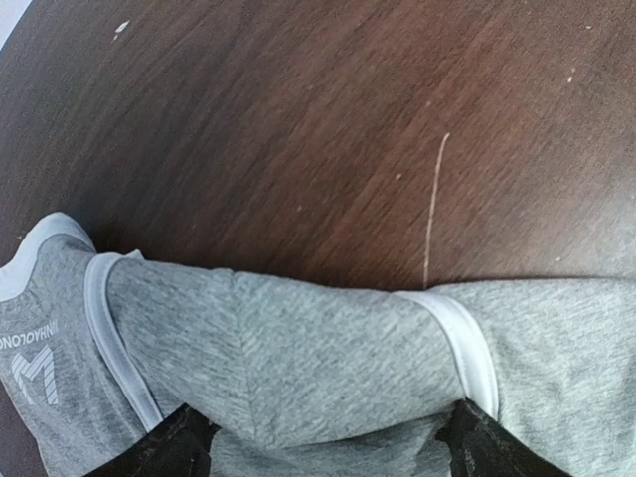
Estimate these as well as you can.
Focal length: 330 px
Operator: What is the direct line distance between the point at 534,302 and the point at 526,434?
(a) 4.3 centimetres
(b) 7.1 centimetres
Robot: a
Operator: Is the point at 293,168 nearer to the camera than the point at 534,302, or the other way round?
(a) the point at 534,302
(b) the point at 293,168
Robot: a
Operator: How much distance separates the camera from the point at 434,340?
(a) 8.2 centimetres
(b) 4.1 centimetres
Robot: a
Operator: The point at 98,128 or the point at 464,346: which one is farther away from the camera?
(a) the point at 98,128
(b) the point at 464,346
Robot: a
Operator: What's the depth of the point at 160,97 in this frame?
(a) 11.7 centimetres
(b) 53.0 centimetres
(c) 19.3 centimetres
(d) 32.0 centimetres
Robot: a
Operator: How distant is the point at 293,168 from the point at 98,128?
(a) 16.6 centimetres
(b) 6.1 centimetres
(c) 10.0 centimetres
Robot: c
